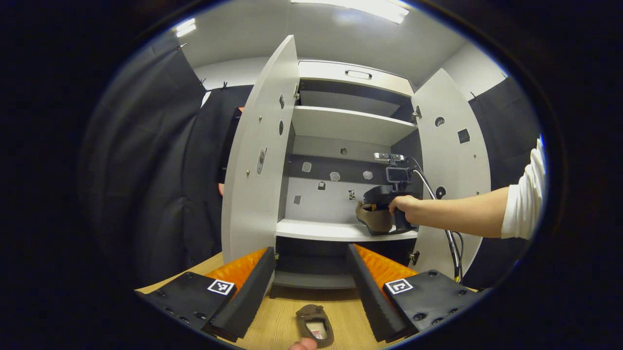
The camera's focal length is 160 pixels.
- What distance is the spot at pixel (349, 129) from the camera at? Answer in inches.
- About 24.3 in
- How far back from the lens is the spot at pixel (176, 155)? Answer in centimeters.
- About 71.9 cm
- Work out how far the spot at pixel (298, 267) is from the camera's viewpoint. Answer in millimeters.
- About 498 mm
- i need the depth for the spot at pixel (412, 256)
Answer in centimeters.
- About 36.6 cm
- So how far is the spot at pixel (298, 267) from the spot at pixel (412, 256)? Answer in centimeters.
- About 41.6 cm
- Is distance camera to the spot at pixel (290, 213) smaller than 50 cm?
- Nope
